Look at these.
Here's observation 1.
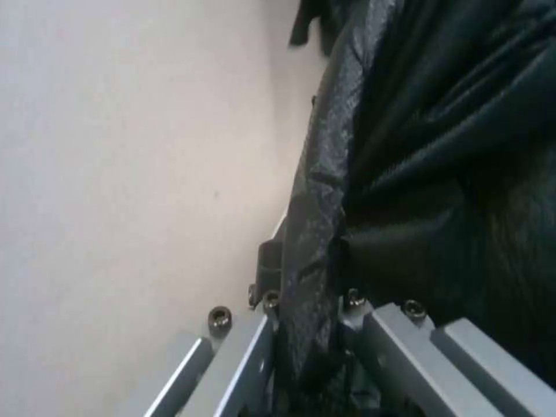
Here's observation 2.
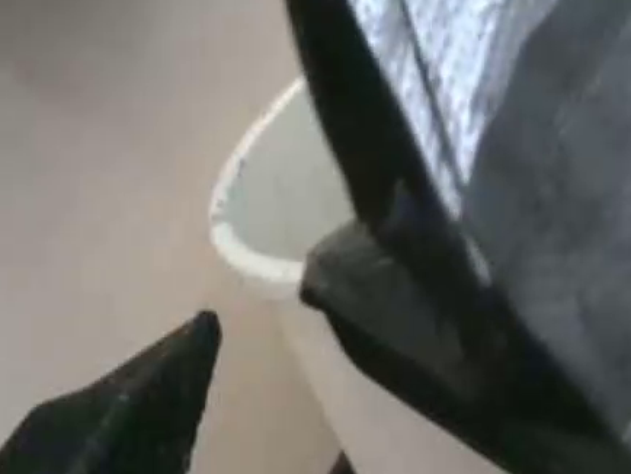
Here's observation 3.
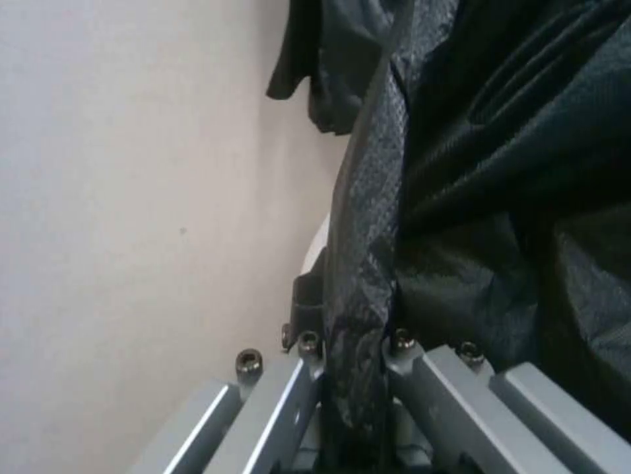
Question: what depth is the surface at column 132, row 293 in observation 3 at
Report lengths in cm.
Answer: 34.9 centimetres.

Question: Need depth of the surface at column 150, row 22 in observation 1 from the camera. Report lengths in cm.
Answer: 25.4 centimetres.

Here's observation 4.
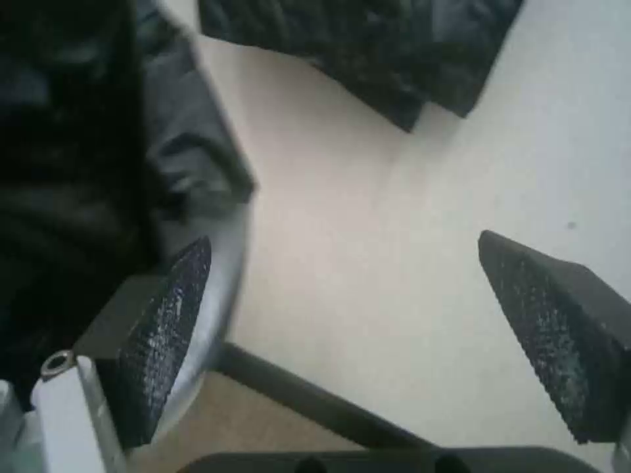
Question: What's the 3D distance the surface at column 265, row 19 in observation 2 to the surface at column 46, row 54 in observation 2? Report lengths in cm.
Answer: 14.3 centimetres.

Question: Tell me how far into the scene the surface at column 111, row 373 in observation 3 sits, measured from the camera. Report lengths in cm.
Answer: 37.6 centimetres.

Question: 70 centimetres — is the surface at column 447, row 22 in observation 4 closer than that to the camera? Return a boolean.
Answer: True

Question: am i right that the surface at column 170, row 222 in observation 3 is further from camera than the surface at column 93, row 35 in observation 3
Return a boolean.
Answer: True

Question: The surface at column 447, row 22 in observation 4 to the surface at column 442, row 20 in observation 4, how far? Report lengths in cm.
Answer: 0.5 centimetres.

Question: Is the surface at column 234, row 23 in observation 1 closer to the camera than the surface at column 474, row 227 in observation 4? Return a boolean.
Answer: True

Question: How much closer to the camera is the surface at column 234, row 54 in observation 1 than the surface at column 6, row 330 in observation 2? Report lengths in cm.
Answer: 10.1 centimetres.

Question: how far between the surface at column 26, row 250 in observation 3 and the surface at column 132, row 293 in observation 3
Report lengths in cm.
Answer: 9.5 centimetres.

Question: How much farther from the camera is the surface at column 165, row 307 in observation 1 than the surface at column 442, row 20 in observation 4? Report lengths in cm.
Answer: 8.9 centimetres.

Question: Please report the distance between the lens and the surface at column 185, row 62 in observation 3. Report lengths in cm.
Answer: 29.0 centimetres.

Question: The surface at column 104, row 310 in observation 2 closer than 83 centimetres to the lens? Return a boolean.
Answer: True

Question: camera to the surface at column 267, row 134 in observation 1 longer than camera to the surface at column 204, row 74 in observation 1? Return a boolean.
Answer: True

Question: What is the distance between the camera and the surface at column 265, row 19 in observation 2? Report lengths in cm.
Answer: 49.3 centimetres.

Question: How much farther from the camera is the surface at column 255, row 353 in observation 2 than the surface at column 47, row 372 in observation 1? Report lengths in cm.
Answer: 14.6 centimetres.

